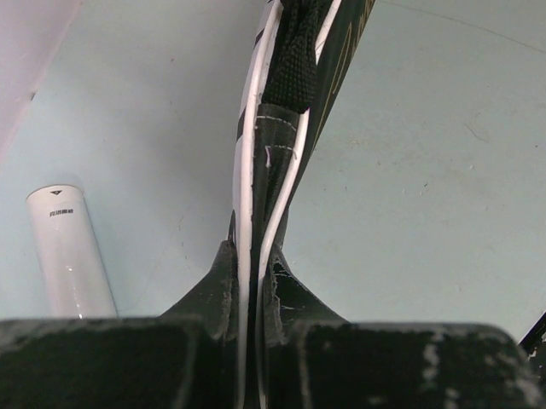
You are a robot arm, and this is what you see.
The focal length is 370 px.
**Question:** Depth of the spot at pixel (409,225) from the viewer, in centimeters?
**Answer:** 30.5cm

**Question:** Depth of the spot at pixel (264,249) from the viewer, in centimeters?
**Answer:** 10.5cm

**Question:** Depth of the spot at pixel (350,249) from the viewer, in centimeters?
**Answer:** 32.4cm

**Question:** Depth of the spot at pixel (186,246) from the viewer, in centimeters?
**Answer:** 40.2cm

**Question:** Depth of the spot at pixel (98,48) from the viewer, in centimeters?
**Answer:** 52.9cm

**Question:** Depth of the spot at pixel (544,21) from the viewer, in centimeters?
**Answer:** 28.5cm

